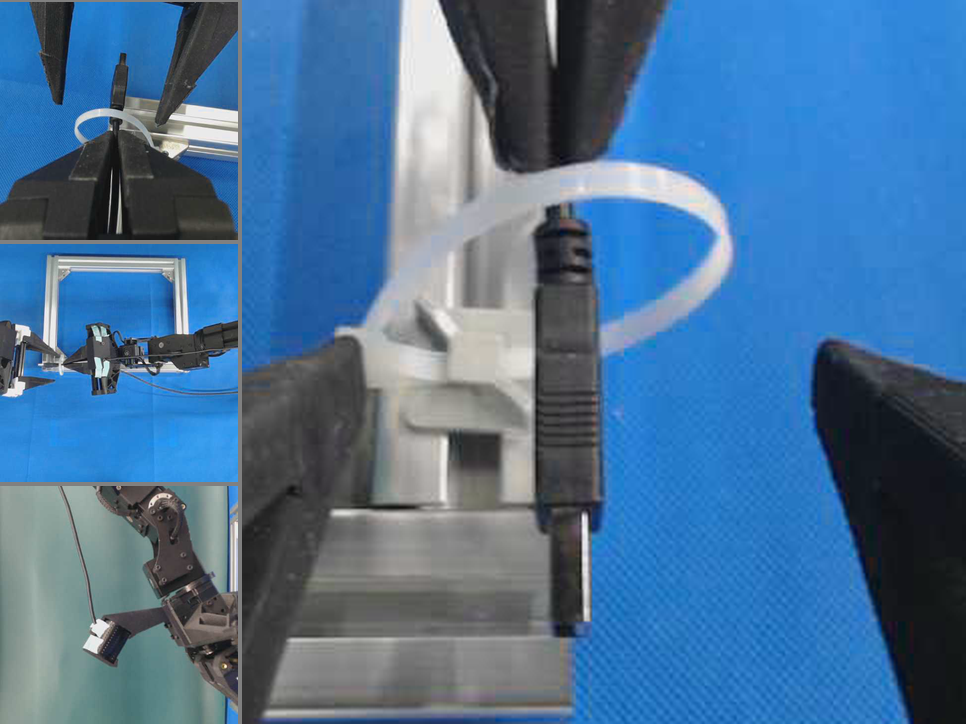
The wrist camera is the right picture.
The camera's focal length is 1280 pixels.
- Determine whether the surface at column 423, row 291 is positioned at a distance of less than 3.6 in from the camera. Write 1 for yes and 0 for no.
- 0
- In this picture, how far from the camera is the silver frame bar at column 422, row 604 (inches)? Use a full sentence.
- The silver frame bar at column 422, row 604 has a depth from the camera of 7.0 in.
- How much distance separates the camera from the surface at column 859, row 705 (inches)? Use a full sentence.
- The distance between the camera and the surface at column 859, row 705 comes out to 8.1 in.
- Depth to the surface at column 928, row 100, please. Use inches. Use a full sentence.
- Looking through the camera, the surface at column 928, row 100 is about 10.2 in away.
